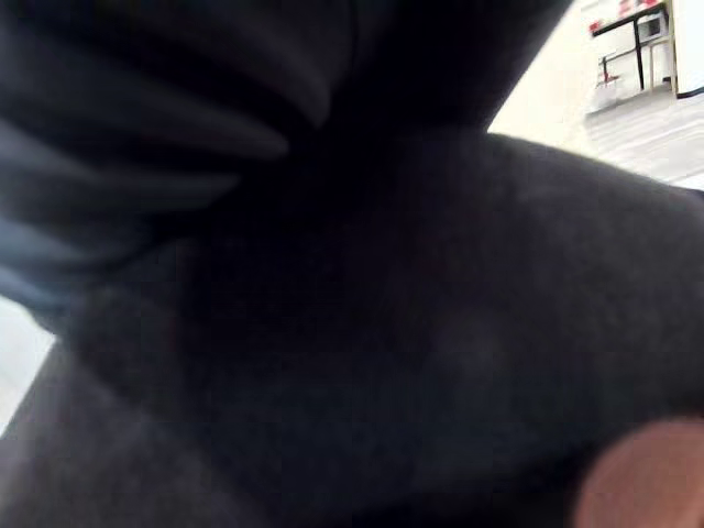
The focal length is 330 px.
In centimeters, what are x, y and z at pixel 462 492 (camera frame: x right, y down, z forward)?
(1.8, 3.2, 5.0)

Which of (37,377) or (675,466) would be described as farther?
(37,377)

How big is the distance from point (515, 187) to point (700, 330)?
0.125 feet

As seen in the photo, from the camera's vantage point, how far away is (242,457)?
0.176ft

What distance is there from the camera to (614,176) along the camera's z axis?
0.219ft

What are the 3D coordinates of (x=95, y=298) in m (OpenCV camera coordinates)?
(-0.052, 0.005, 0.070)

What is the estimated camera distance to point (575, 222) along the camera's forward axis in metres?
0.06

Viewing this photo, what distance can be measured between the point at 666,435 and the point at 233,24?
0.08 m

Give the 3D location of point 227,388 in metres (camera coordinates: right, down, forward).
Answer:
(-0.020, 0.020, 0.059)

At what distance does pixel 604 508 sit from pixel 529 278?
0.118 feet

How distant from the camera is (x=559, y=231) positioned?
63 mm

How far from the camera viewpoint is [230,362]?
0.197ft

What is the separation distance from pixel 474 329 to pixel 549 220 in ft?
0.09

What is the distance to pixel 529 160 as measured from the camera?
0.07 m

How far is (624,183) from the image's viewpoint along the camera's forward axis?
0.216 ft

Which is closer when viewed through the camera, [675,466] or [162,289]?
[675,466]

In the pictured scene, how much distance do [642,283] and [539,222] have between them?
2.0cm

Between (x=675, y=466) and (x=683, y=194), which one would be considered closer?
(x=675, y=466)

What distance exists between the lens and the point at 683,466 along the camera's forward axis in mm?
45

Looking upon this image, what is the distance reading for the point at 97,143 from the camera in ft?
0.17

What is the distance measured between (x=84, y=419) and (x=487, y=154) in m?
0.10
